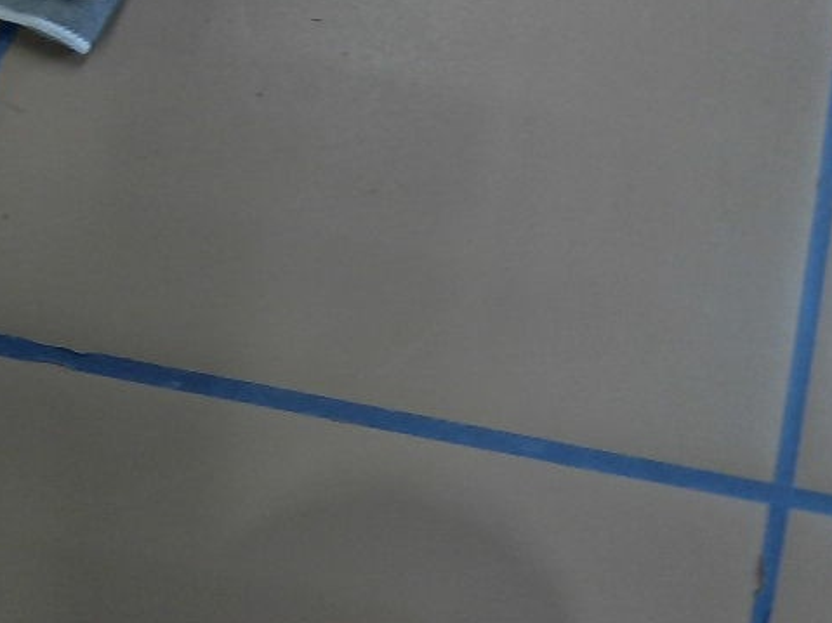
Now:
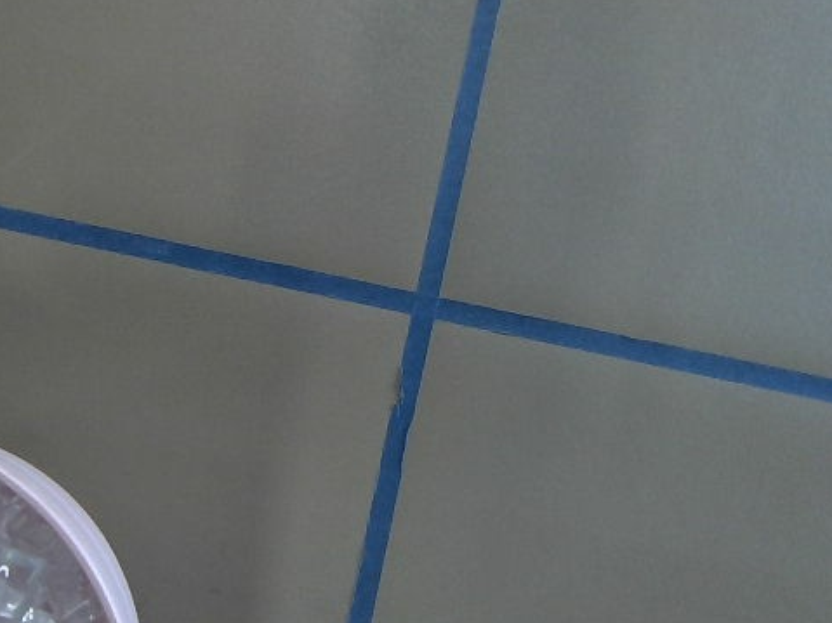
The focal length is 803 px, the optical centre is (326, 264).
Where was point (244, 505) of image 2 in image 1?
out of view
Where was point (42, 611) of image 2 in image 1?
out of view
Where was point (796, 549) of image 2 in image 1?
out of view
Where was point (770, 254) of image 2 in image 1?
out of view
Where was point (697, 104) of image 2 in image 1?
out of view
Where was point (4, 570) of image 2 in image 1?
out of view
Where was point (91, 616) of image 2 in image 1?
out of view
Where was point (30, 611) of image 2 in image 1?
out of view
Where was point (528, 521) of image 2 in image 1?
out of view
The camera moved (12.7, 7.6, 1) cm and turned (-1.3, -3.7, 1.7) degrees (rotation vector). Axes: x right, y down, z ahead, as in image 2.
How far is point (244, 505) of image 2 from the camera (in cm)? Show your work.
Match in image 1: out of view, so can't triangulate
Depth by eye ≈ 35.1 cm
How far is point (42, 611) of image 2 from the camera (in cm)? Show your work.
Match in image 1: out of view, so can't triangulate
Depth by eye ≈ 29.4 cm
